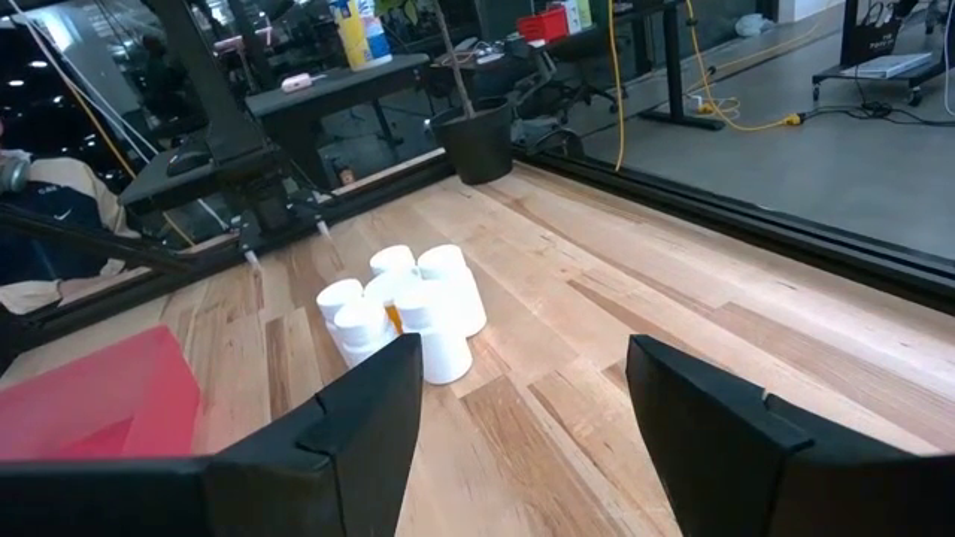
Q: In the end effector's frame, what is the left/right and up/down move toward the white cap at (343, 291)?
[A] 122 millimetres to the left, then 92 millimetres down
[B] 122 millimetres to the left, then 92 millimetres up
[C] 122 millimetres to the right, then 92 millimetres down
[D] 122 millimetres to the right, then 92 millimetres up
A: A
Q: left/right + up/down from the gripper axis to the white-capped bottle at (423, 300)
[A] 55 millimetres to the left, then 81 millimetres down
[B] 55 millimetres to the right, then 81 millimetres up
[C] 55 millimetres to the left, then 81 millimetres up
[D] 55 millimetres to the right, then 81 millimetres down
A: A
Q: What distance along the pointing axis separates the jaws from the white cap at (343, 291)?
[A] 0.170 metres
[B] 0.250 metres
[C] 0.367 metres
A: B
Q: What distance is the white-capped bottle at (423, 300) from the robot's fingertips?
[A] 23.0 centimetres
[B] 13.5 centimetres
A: A
